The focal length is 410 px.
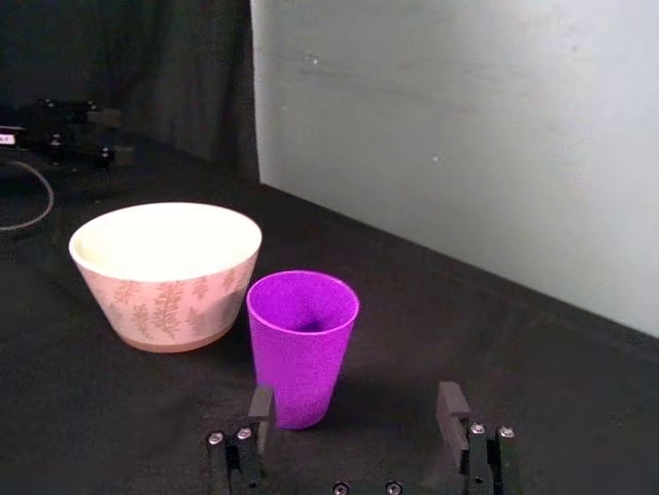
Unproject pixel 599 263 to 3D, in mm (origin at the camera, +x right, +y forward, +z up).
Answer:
(436, 648, -25)

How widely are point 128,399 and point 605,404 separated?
13.48 inches

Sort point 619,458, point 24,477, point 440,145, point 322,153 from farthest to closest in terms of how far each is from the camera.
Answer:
point 322,153 → point 440,145 → point 619,458 → point 24,477

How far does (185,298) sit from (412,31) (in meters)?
0.67

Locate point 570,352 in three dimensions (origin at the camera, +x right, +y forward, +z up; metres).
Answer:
(0.211, 0.351, -0.091)

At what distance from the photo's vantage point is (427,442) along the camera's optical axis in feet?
0.85

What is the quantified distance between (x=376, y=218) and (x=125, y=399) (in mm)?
697

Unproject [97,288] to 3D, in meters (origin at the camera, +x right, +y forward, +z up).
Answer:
(-0.149, 0.259, -0.026)

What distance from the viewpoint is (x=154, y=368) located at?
286mm

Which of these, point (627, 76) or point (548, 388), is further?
point (627, 76)

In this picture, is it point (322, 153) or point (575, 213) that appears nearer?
point (575, 213)

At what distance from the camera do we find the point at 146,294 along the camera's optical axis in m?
0.25

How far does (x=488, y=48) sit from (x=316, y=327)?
0.60 metres

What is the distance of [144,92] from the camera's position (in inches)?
34.69

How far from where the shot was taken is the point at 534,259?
0.71 m

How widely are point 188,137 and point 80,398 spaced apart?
80.9 cm

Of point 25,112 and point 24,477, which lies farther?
point 25,112

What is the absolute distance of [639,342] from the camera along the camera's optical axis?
369mm

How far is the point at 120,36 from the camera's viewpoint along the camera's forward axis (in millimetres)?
804

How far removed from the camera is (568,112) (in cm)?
61.3

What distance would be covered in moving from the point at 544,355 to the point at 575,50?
48.3cm

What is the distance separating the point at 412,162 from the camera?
0.80m

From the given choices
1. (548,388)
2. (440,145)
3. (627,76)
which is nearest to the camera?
(548,388)
